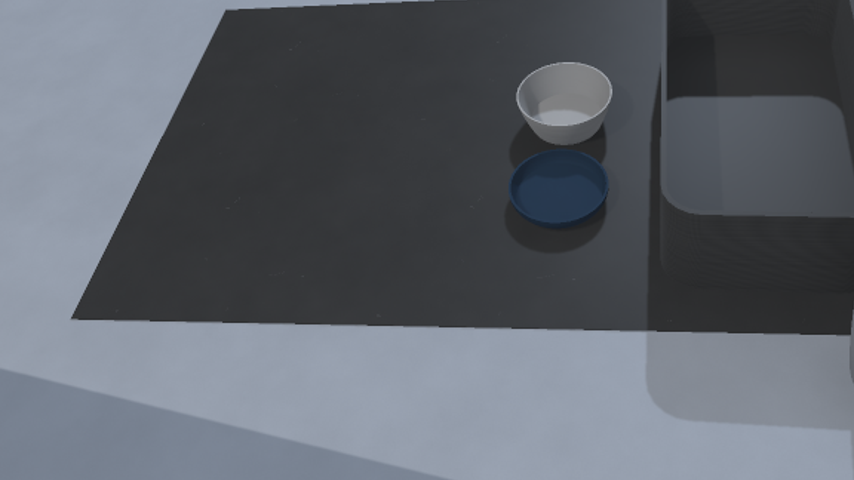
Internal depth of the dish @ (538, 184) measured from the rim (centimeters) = 0.9
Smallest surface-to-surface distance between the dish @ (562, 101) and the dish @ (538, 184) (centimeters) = 1.0
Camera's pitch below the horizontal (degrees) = 49
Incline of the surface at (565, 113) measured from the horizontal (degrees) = 0
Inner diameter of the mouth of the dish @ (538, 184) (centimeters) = 5.8
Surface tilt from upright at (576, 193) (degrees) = 90
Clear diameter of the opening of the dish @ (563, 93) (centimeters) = 6.0
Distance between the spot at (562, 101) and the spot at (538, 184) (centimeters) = 7.7
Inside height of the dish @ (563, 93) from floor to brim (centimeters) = 2.1
